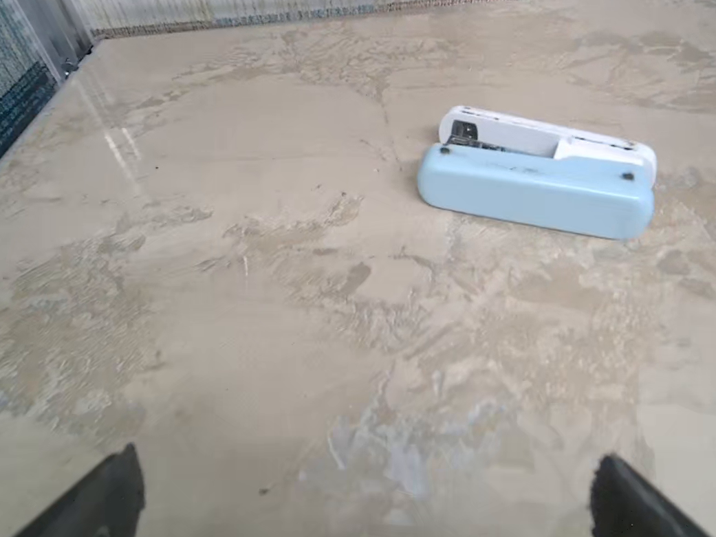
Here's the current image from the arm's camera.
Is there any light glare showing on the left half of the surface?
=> Yes, toward the upper left.
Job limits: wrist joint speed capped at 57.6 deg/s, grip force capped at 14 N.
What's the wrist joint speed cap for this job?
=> 57.6 deg/s
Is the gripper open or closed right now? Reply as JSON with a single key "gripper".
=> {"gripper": "open"}
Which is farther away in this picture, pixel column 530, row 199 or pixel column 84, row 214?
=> Pixel column 84, row 214.
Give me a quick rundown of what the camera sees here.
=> A small pale blue and white stapler-like device lies on its side on a glossy beige surface with a mottled, marble-like pattern. Two dark, blurry gripper tips show at the bottom corners. Some woven-looking material is visible along the top and in the upper left.
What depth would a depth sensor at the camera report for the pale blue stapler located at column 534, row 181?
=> 20 cm.
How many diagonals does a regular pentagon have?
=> A regular pentagon has five diagonals.
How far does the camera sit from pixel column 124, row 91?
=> 34 cm.
